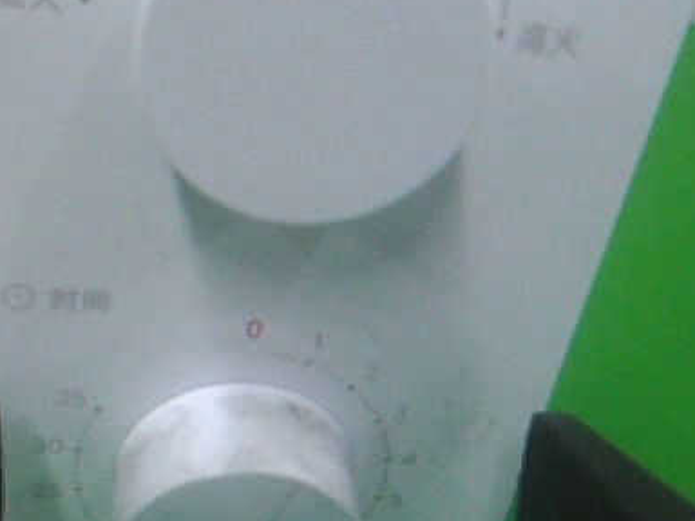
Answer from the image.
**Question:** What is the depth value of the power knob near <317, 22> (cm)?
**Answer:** It's roughly 8.9 cm from the lens.

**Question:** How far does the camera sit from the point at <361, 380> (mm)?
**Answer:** About 134 mm from the camera.

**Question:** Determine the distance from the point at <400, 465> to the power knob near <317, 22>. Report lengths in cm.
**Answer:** My estimate is 7.9 cm.

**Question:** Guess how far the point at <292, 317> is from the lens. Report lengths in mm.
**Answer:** Depth: 126 mm.

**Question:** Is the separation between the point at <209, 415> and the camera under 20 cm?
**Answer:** Yes.

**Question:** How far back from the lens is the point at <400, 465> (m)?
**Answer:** The camera is 0.145 m from the point at <400, 465>.

